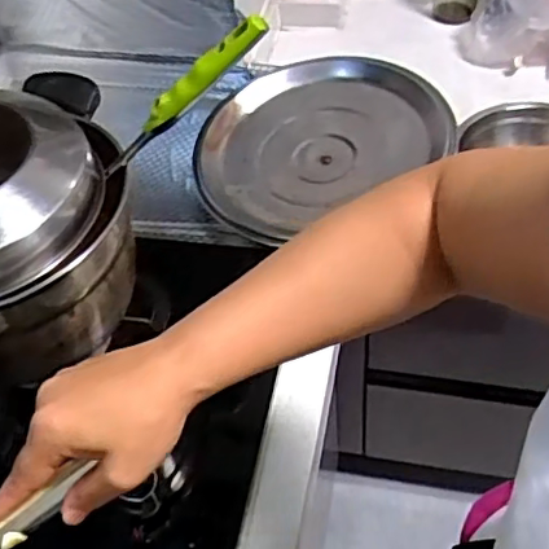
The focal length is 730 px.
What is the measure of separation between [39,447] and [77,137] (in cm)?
43.0

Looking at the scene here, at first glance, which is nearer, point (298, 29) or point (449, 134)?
point (449, 134)

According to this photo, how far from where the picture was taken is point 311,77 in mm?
1204

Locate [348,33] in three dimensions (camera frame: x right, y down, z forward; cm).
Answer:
(14.7, -47.7, 143.3)

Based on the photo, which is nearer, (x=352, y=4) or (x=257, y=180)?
(x=257, y=180)

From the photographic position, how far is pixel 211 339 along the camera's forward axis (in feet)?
1.500

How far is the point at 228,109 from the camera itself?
1.190 m

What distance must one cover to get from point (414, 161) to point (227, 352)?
684mm

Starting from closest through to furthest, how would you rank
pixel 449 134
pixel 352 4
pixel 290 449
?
pixel 290 449
pixel 449 134
pixel 352 4

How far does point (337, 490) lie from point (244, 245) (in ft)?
2.993

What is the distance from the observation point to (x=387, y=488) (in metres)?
1.741

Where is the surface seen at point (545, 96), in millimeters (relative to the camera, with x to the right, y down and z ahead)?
(456, -299, 1211)

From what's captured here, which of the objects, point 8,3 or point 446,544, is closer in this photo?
point 8,3

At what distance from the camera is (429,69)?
1.298 m

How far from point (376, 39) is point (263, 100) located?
0.355m

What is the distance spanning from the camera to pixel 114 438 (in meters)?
0.429

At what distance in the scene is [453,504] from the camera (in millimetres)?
1685

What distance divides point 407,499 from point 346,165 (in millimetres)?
949

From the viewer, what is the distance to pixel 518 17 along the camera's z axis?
1188 millimetres

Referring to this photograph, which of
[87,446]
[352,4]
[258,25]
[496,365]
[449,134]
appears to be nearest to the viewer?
[87,446]

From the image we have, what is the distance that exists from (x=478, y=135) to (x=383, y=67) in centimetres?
20.3

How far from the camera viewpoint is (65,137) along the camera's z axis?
0.770 metres

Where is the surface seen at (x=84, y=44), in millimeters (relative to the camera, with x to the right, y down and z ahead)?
(-355, -431, 1381)
